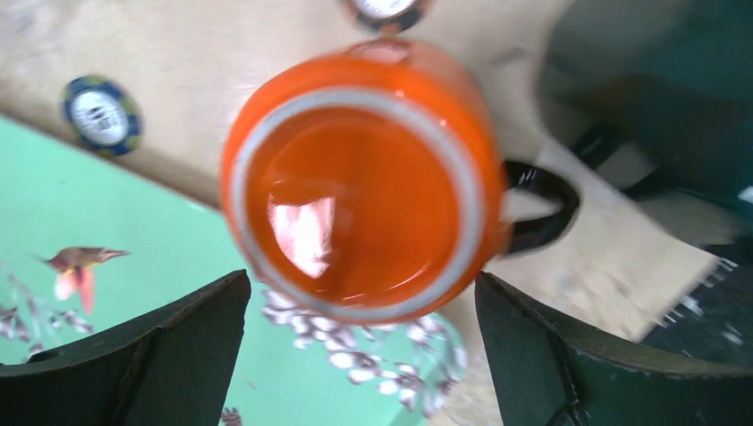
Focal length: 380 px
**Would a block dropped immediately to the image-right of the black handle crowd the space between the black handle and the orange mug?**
No.

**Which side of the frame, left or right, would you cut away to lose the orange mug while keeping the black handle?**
Left.

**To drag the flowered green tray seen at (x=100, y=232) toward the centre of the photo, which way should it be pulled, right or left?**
Right.

